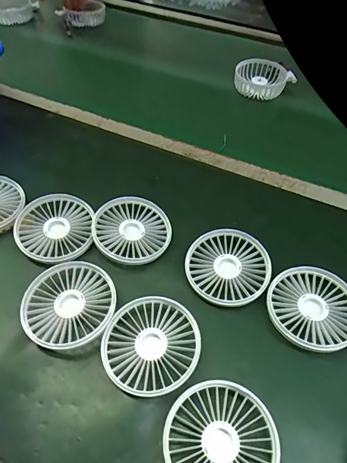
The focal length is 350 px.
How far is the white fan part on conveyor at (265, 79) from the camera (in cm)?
63.9
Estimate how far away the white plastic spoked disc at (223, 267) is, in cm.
37.5
